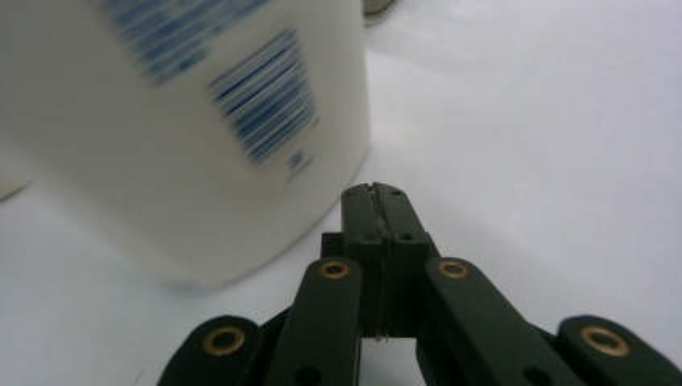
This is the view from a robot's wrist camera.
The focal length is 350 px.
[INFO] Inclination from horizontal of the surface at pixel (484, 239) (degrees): 0°
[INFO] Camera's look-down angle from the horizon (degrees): 60°
